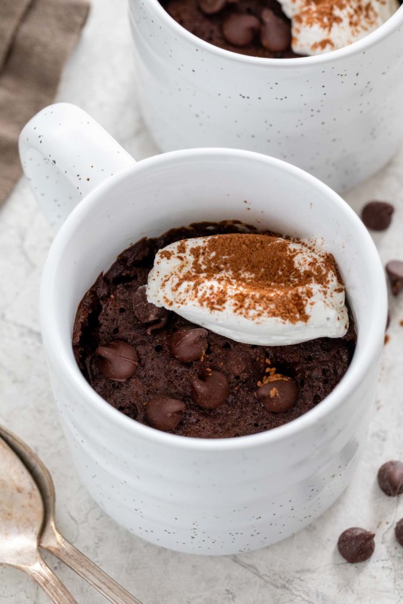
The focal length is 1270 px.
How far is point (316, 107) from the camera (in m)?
0.370
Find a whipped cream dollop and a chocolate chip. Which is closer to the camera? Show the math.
Whipped cream dollop: pixel (251, 287), depth ≈ 33.8 cm
Chocolate chip: pixel (275, 32), depth ≈ 40.1 cm
Compare the depths: 33.8 < 40.1
Closer: whipped cream dollop
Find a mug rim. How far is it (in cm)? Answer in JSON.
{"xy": [192, 442], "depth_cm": 29.4}
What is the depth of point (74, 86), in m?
0.456
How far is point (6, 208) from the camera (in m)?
0.434
